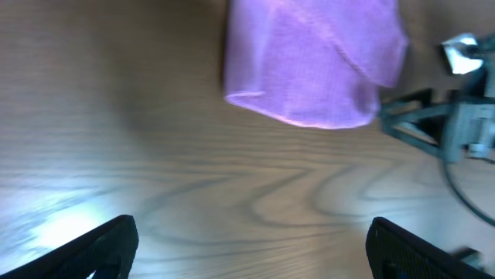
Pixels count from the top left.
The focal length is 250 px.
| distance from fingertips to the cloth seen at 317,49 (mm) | 288 |
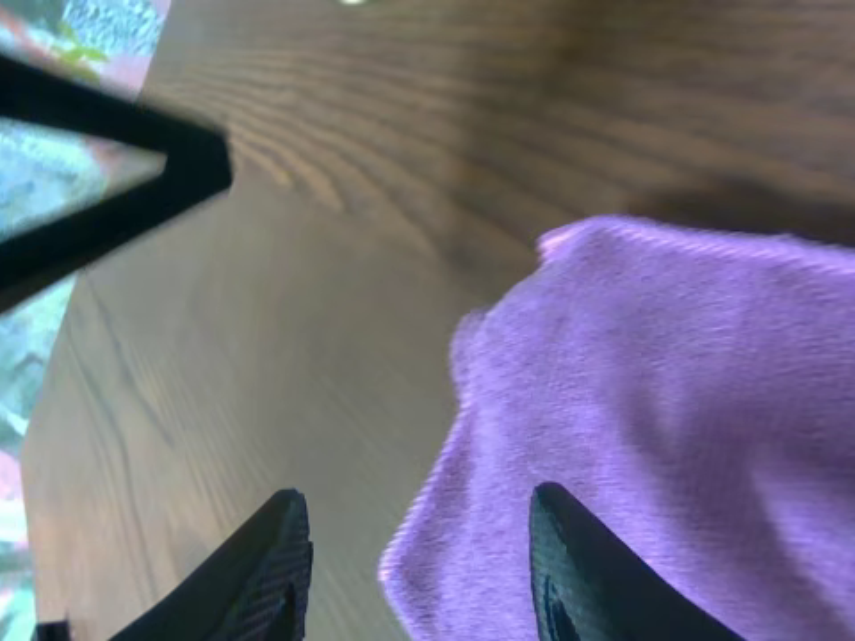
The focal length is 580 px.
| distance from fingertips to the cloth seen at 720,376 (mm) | 70 |
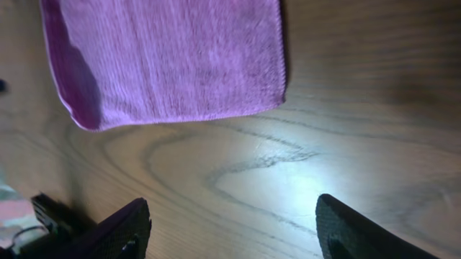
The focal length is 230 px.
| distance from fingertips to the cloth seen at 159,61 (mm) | 166 |
